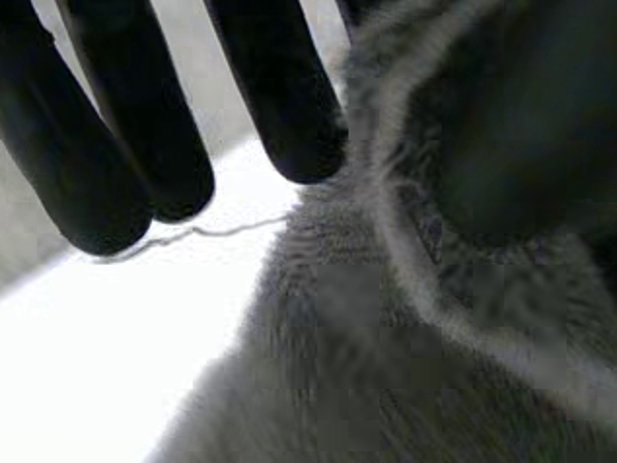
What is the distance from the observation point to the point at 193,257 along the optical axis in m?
0.539

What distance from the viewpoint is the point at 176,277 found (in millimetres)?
519

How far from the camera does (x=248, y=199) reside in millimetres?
599

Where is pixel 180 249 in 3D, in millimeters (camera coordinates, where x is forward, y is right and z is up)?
(563, -94, -14)

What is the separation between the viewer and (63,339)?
19.68 inches

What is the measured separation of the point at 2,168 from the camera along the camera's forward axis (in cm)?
63.6

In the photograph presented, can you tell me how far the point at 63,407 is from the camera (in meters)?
0.417

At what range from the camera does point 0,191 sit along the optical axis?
2.088ft

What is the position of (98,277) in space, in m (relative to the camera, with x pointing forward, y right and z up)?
(0.583, -0.160, -0.035)

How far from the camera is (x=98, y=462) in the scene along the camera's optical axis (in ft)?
1.160

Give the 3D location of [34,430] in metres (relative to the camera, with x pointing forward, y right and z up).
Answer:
(0.405, -0.146, -0.106)

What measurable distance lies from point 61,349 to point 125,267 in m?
0.102

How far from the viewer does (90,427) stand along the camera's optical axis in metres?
0.385
